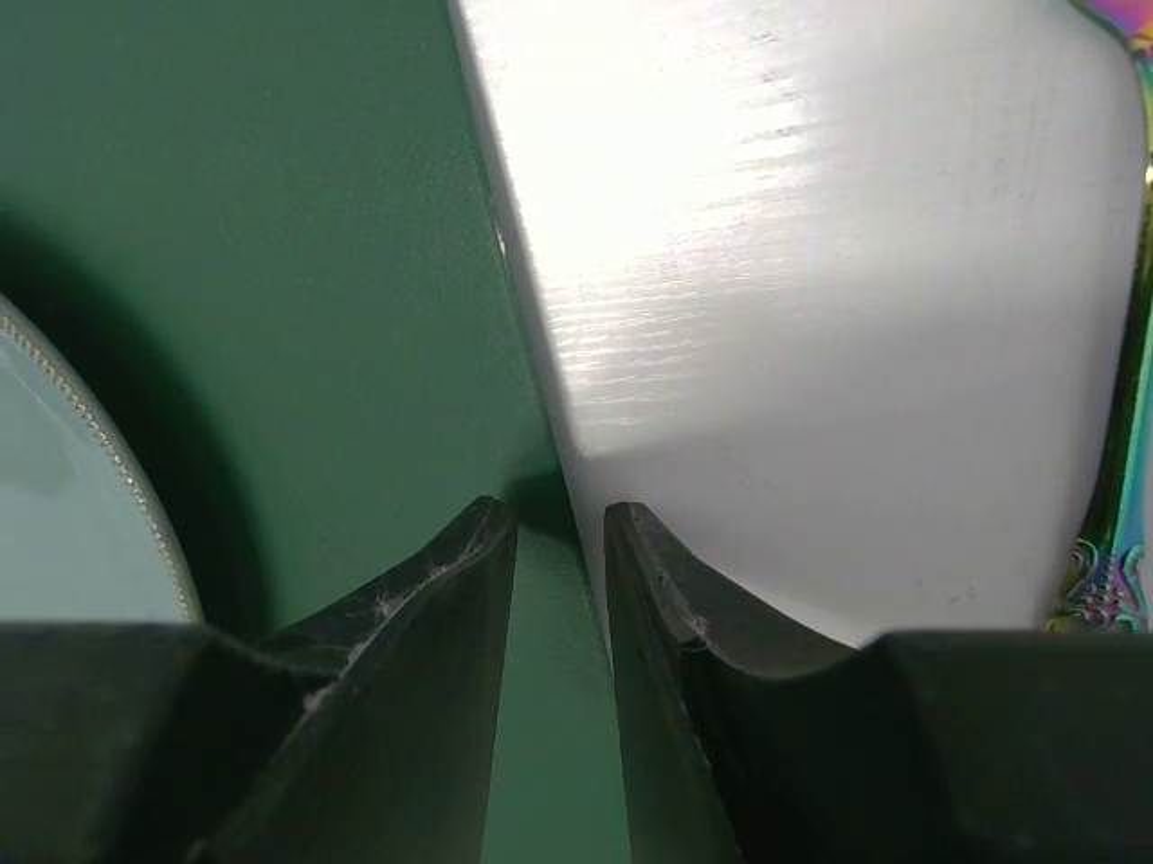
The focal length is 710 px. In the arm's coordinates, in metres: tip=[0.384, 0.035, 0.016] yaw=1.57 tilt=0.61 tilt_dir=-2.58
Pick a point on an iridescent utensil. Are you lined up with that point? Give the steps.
Iridescent utensil: pixel (1132, 450)
Spot straight below the gripper: (572, 499)
Error right in the image ≈ 0.096 m
Error up in the image ≈ 0.028 m
Image right, in the arm's axes = (cos(yaw), sin(yaw)) = (cos(1.57), sin(1.57)) = (0.001, 1.000)
Image up, in the arm's axes = (-sin(yaw), cos(yaw)) = (-1.000, 0.001)
Move = error right × image right + error up × image up = 0.096 × (0.001, 1.000) + 0.028 × (-1.000, 0.001) = (-0.028, 0.096) m
Target = tip + move = (0.384, 0.035) + (-0.028, 0.096) = (0.356, 0.131) m
Length of the move = √((-0.028)² + 0.096²) = 0.100 m
Lined up (within 0.02 m)? 0.100 ≥ 0.02, so no
